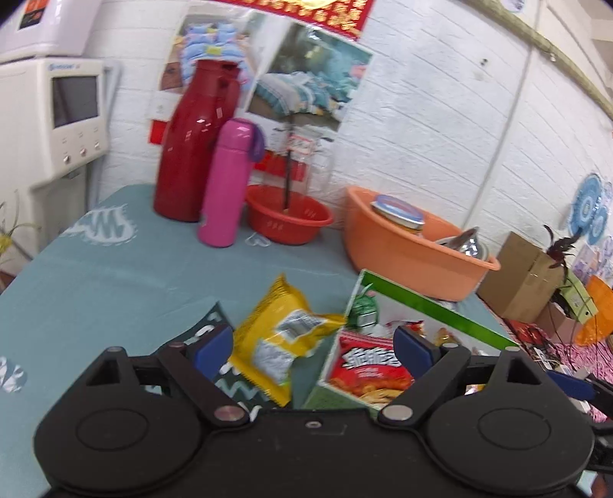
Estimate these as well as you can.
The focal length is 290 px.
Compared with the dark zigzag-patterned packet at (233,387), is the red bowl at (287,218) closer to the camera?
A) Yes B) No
B)
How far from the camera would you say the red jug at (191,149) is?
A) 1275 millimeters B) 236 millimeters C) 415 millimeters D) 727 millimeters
C)
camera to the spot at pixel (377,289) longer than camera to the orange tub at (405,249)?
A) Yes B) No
B)
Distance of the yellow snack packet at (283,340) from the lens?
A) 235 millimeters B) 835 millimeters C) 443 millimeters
A)
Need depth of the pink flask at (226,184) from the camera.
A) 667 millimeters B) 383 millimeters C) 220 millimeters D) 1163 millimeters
B)
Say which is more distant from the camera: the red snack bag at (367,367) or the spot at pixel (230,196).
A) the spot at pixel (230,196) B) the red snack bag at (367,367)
A)
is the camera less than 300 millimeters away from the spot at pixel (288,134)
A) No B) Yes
A)
